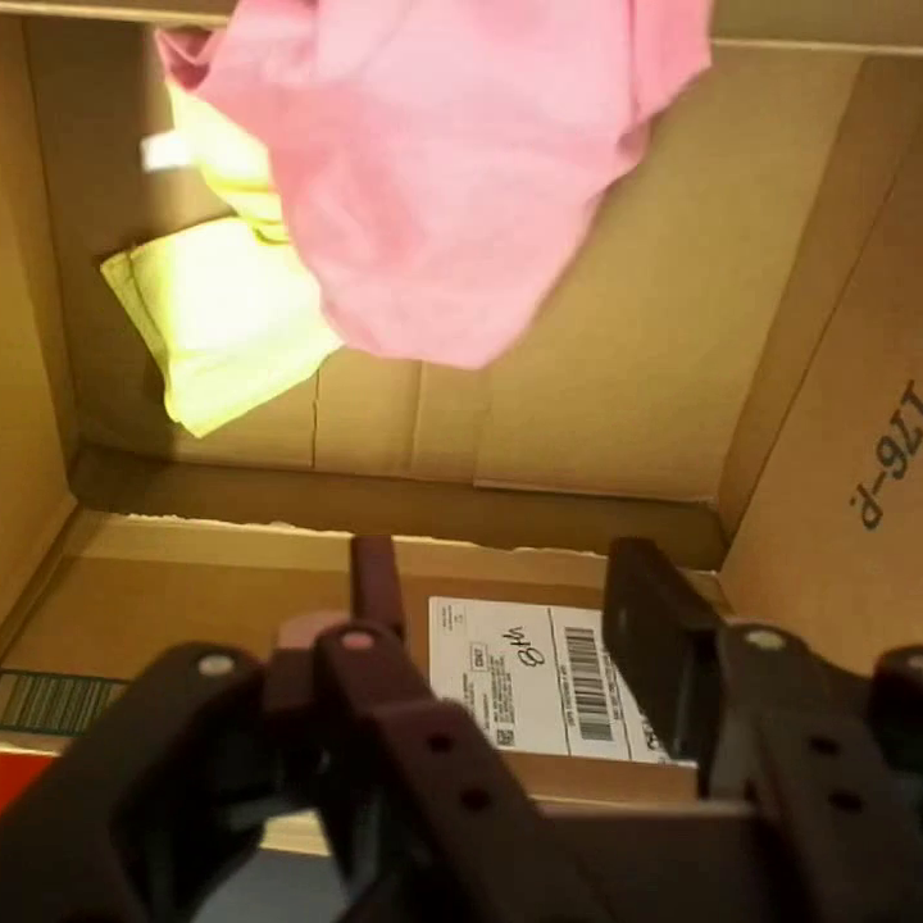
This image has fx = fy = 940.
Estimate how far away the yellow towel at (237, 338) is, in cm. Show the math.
Real span: about 12.1 cm
Endpoints: (186, 229), (266, 400)
Apparent span = sqrt((266 - 186)^2 + (400 - 229)^2) = 189 px
Depth = focal length * real span / apparent span = 940 * 12.1 / 189 = 60.2 cm
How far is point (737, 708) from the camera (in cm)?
11.1
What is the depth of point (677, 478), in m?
0.659
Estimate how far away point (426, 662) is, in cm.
52.8
